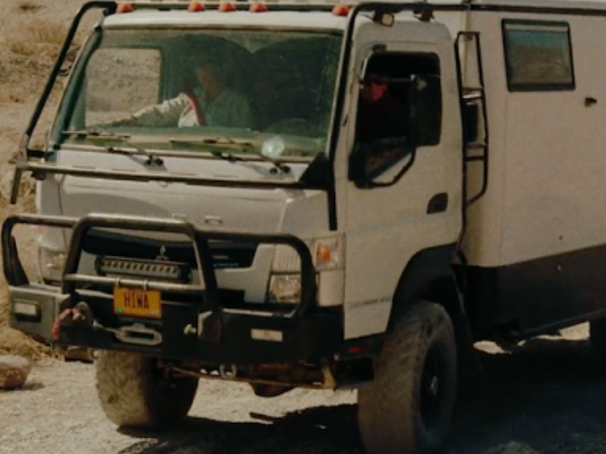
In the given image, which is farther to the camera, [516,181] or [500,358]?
[500,358]

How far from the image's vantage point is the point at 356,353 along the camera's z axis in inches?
344

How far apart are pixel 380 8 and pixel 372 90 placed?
440mm

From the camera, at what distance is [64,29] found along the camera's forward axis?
1200 inches

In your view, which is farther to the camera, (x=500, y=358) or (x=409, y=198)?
(x=500, y=358)

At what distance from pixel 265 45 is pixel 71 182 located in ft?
4.22

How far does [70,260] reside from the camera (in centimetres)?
878

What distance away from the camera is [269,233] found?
8359 mm

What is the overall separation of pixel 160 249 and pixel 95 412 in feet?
8.18

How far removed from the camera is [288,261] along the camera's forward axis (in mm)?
8436

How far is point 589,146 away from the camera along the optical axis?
1088cm

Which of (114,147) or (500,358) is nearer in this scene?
(114,147)

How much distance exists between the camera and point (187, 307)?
27.8 feet

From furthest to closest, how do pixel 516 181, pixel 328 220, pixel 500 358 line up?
pixel 500 358 > pixel 516 181 > pixel 328 220

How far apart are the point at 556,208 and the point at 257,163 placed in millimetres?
2711

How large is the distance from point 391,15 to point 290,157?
3.54 ft

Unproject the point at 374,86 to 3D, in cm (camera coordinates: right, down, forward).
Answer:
(38, -75, 887)

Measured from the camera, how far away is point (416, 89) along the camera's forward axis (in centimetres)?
909

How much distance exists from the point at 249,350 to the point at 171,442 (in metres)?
1.61

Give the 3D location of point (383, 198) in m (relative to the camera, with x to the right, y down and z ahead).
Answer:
(0.43, -0.15, 8.88)

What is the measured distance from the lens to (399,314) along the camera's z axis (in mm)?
9161

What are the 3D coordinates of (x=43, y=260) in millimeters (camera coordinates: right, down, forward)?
(-1438, 184, 9168)

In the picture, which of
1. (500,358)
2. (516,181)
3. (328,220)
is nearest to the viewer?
(328,220)
